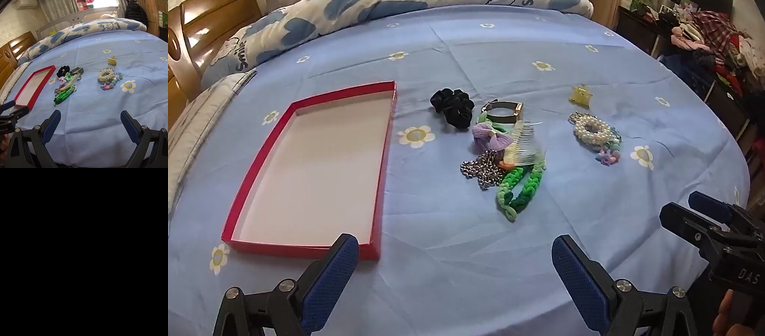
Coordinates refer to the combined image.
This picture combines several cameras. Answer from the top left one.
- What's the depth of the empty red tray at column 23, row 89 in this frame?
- 40.4 cm or so.
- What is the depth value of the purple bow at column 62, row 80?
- The purple bow at column 62, row 80 sits about 28.9 cm away.
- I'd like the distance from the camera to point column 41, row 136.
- Maybe 5.8 cm.
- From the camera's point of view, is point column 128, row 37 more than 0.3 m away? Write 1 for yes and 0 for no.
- 1
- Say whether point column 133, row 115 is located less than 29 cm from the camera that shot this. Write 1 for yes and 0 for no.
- 1
